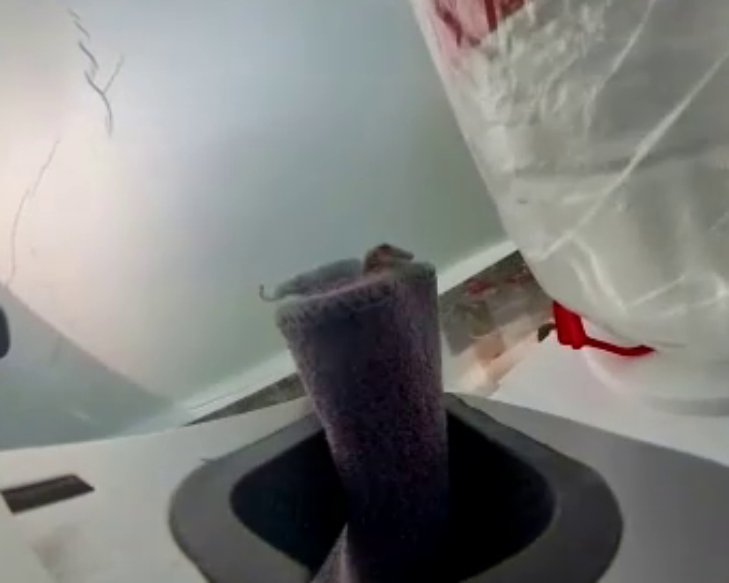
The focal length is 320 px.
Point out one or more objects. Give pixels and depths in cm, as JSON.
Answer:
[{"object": "bottle", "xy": [635, 39], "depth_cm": 6.4}, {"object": "cloth", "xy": [367, 386], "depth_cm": 7.2}]

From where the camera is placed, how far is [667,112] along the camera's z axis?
0.069 meters

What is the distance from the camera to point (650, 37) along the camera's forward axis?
60 mm

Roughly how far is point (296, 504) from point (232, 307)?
57.6 cm

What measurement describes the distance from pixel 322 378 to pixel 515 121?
0.427 ft

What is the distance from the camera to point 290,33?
54.5cm

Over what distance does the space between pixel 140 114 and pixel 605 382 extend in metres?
0.776

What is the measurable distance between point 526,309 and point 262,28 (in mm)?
960

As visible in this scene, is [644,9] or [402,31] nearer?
[644,9]

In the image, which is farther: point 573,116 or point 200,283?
point 200,283

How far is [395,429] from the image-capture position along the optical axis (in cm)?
7.6

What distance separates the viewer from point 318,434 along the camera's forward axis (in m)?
0.084

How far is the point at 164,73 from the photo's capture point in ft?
1.631

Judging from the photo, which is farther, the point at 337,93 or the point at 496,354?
the point at 496,354

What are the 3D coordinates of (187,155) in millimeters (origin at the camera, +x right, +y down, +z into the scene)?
(-337, -243, 541)

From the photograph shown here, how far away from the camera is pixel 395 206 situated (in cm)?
66.5

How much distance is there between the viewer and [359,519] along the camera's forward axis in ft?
0.289

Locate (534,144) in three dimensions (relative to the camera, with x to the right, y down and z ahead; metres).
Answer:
(0.074, -0.063, 0.120)
